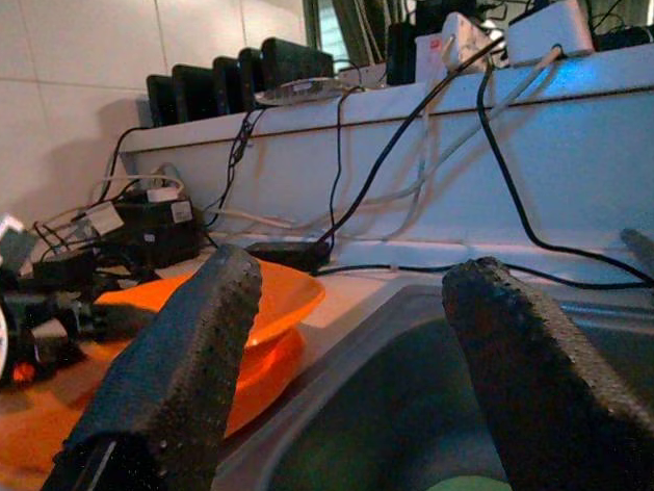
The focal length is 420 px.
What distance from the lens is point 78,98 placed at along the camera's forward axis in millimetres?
788

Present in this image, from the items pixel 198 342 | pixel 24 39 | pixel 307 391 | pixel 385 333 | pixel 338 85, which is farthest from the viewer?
pixel 24 39

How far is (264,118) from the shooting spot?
618 mm

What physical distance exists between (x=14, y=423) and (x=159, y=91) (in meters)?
0.683

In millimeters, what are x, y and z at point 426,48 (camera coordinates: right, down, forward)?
(129, -254, 530)

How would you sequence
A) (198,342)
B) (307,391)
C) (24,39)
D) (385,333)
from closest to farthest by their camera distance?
1. (198,342)
2. (307,391)
3. (385,333)
4. (24,39)

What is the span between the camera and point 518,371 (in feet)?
0.238

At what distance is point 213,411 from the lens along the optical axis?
7.0cm

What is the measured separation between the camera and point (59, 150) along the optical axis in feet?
2.522

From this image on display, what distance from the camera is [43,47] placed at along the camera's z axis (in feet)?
2.434

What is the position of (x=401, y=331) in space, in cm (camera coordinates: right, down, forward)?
(7.5, 8.5, 41.6)

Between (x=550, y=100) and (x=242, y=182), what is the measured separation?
46.9cm

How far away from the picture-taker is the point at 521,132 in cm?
45.8

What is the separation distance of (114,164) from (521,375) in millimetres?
897

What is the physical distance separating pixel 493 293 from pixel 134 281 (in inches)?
25.10

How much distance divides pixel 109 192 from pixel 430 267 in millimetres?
634

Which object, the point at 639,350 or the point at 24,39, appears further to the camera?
the point at 24,39

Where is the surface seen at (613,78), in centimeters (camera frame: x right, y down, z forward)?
(27.2, -15.8, 38.9)

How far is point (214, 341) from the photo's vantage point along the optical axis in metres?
0.071

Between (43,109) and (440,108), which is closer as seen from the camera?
(440,108)

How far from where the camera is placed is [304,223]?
0.640 metres

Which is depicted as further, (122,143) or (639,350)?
(122,143)

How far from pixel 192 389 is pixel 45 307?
1.055ft
